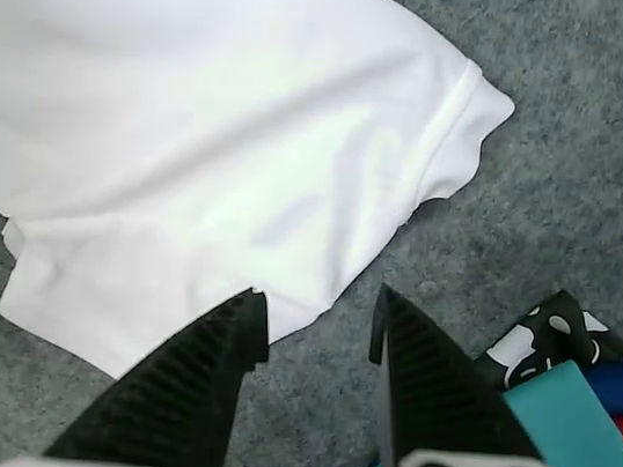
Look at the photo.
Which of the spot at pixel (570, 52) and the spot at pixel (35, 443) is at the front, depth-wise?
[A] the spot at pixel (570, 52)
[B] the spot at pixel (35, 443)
A
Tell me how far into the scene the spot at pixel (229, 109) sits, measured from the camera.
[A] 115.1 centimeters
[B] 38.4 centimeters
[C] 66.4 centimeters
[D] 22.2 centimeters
D
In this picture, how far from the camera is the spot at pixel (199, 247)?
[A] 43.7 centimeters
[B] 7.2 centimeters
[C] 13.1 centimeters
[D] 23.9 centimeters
D
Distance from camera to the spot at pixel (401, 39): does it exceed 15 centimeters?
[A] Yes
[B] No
A
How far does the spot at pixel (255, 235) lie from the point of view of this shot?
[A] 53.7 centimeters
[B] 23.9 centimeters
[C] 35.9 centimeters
B
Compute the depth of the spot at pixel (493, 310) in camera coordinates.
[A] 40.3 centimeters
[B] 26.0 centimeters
B
